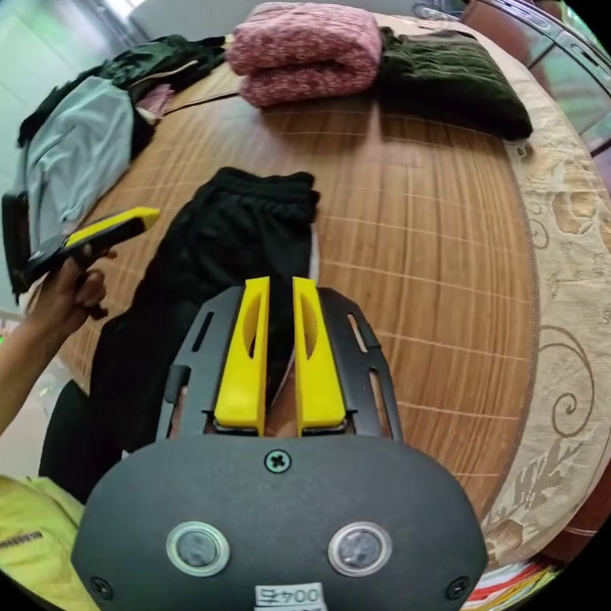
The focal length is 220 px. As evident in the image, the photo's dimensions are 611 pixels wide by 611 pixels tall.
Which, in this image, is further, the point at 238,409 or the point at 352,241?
the point at 352,241

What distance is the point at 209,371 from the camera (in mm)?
70

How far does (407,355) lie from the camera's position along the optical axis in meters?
0.230

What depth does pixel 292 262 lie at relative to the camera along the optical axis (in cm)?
24.5

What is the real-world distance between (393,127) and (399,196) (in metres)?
0.160

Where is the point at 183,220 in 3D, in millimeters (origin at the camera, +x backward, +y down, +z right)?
(-275, -121, -173)

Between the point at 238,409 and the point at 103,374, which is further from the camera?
the point at 103,374

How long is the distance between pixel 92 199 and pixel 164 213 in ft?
1.186

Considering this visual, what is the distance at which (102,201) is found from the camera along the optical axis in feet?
1.362

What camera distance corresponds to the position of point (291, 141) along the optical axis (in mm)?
323

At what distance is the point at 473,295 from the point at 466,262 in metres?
0.041

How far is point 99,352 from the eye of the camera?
0.267m

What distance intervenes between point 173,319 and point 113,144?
0.579 m

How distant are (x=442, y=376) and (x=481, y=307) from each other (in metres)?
0.093

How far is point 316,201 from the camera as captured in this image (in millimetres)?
280

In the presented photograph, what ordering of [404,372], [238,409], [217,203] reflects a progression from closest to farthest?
1. [238,409]
2. [404,372]
3. [217,203]

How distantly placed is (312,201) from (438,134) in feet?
0.907

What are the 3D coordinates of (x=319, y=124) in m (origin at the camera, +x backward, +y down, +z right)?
(-0.322, -0.321, 0.035)

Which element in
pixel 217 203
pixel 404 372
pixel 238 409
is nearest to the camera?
pixel 238 409

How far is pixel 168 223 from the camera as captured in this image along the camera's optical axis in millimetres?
331

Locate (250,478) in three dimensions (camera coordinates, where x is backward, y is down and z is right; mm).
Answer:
(-43, 41, -12)

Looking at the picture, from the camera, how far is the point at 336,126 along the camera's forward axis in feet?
1.035

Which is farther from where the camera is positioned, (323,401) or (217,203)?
(217,203)
